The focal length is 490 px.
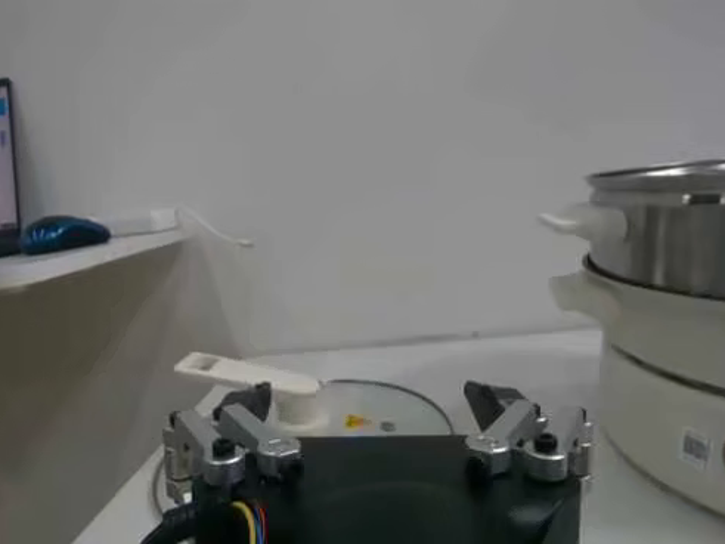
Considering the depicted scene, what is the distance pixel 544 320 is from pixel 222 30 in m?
0.616

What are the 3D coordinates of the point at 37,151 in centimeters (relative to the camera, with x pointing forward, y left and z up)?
(72.3, 50.0, 18.5)

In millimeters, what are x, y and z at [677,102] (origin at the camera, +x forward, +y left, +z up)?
(655, -410, 220)

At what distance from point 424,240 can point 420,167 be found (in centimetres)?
10.3

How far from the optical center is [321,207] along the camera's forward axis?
71.3 cm

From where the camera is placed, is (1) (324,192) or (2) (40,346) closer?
(1) (324,192)

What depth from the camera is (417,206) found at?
703 mm

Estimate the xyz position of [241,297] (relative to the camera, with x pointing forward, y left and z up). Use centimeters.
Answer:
(74.9, 18.9, -4.0)

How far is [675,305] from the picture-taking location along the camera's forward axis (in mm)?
305

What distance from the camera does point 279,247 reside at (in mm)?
729

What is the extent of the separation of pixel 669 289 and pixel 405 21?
1.661 feet

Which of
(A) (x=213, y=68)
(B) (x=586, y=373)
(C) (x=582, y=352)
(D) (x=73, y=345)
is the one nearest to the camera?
(B) (x=586, y=373)

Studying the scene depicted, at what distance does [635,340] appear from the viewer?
1.138 feet

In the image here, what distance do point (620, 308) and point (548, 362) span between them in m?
0.284

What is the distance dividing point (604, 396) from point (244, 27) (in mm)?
630

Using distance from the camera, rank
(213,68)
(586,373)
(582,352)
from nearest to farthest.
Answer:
(586,373), (582,352), (213,68)

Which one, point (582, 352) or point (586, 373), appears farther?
point (582, 352)

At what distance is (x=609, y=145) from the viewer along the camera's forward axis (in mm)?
671

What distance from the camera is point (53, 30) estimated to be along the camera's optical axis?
2.266ft

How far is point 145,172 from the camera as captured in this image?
0.719 meters

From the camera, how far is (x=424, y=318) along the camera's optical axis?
735 mm

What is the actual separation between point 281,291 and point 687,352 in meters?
0.543

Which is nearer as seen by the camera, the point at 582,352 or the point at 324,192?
the point at 582,352
